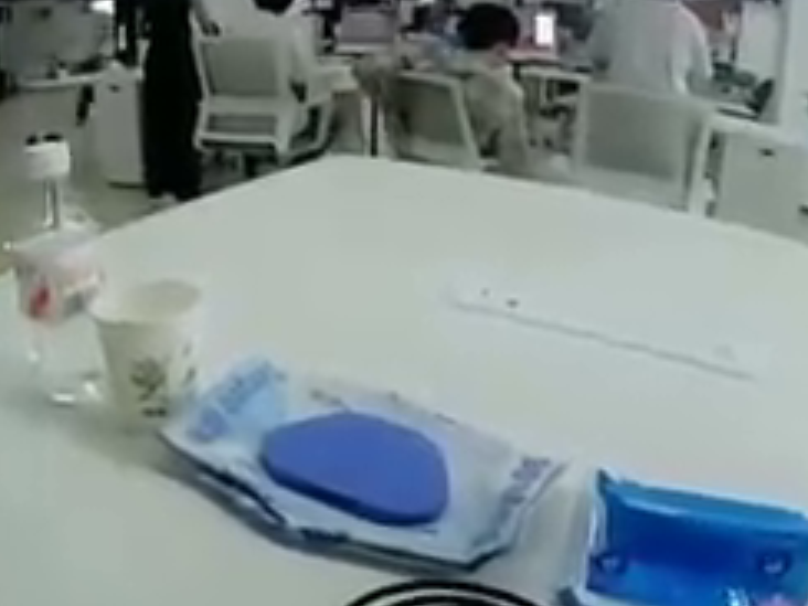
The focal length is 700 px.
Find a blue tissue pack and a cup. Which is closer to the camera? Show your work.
Blue tissue pack: pixel (713, 577), depth ≈ 30.7 cm
Cup: pixel (147, 322), depth ≈ 39.8 cm
Compare the depths: 30.7 < 39.8
Closer: blue tissue pack
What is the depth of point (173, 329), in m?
0.41
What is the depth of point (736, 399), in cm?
49.2
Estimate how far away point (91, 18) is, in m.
5.11
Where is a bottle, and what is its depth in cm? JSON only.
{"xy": [57, 256], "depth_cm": 43.3}
